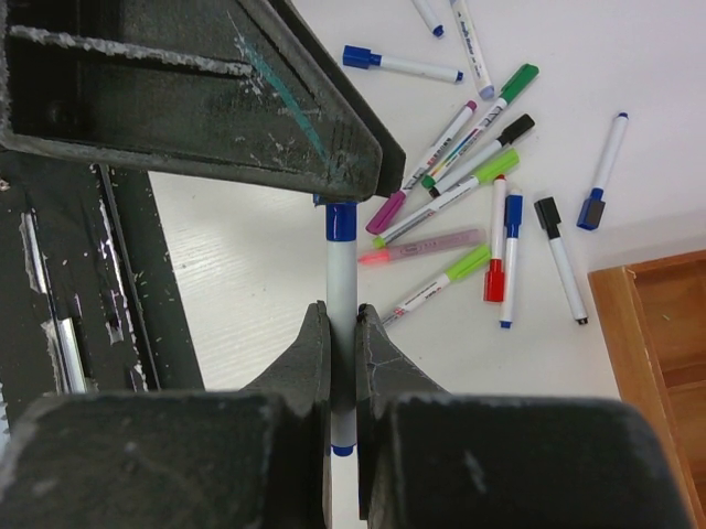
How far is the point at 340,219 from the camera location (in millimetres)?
119

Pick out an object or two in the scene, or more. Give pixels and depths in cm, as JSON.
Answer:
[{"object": "white-barrelled pen", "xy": [341, 280], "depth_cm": 12.4}]

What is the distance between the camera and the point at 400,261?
1.151 ft

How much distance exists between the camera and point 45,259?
14.03 inches

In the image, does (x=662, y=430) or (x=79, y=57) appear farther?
(x=662, y=430)

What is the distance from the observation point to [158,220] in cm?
37.0

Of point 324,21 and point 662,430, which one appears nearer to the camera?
point 662,430

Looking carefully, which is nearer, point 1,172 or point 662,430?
point 662,430

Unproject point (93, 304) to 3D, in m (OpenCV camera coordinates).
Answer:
(-0.214, 0.032, 0.352)

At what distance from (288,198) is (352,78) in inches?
4.73

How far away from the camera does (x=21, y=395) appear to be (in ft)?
1.118

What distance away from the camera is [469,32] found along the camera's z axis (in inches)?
14.36

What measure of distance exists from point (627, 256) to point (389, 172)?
0.308 metres

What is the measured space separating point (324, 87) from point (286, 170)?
0.019 m

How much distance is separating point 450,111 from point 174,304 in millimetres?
285

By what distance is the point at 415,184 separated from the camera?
0.359 meters

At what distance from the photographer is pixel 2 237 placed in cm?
35.8

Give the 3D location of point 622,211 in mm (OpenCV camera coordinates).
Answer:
(222, -45, 351)
